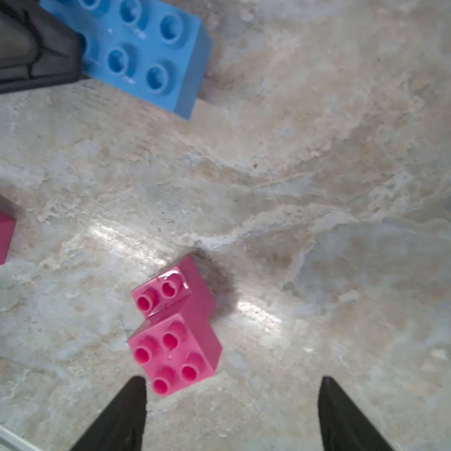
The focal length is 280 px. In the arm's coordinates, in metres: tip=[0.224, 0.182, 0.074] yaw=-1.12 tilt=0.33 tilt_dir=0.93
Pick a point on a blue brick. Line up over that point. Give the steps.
Blue brick: pixel (138, 43)
Where the gripper would land: (256, 310)
Gap right in the image ≈ -0.042 m
Gap up in the image ≈ 0.114 m
Image right, in the arm's axes = (cos(yaw), sin(yaw)) = (cos(-1.12), sin(-1.12)) = (0.436, -0.900)
Image up, in the arm's axes = (-sin(yaw), cos(yaw)) = (0.900, 0.436)
Move = gap right × image right + gap up × image up = -0.042 × (0.436, -0.900) + 0.114 × (0.900, 0.436) = (0.084, 0.088) m
New position = tip + move = (0.224, 0.182) + (0.084, 0.088) = (0.308, 0.270) m
Length of the move = √(0.084² + 0.088²) = 0.122 m
Lined up before moving (within 0.02 m)? 0.122 ≥ 0.02, so no
